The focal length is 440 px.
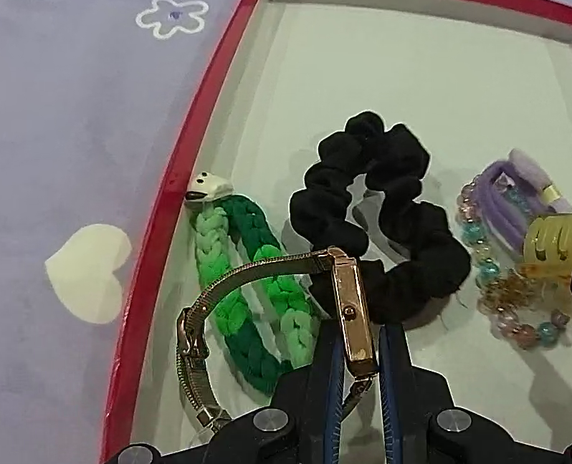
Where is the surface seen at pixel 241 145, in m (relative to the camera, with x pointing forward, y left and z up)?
(0.193, 0.020, 0.038)

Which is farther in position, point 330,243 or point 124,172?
point 124,172

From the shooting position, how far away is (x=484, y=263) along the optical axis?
157mm

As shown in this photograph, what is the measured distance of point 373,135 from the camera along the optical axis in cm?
16.9

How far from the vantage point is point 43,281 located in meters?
0.16

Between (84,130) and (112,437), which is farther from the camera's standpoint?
(84,130)

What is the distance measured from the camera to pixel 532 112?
19.8cm

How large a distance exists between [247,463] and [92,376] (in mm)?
97

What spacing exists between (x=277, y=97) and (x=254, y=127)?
0.02 metres

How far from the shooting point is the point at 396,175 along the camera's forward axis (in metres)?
0.16

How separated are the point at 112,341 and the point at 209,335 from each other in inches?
1.44

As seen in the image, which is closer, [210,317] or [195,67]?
[210,317]

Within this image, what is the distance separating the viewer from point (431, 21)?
23.4 centimetres

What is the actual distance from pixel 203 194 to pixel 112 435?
92 mm

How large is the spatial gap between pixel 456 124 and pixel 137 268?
6.09 inches

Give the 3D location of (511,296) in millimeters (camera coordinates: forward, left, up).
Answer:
(148, -83, -25)

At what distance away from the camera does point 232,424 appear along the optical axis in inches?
3.17

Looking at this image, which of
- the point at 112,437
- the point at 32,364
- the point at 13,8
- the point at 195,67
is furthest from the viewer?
the point at 13,8

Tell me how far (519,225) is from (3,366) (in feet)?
0.68

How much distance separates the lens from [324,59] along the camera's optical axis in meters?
0.22

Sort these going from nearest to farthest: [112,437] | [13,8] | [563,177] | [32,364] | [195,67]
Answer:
[112,437] < [32,364] < [563,177] < [195,67] < [13,8]

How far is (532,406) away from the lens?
0.432ft

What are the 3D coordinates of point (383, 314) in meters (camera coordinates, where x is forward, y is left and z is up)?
(0.141, -0.031, -0.027)
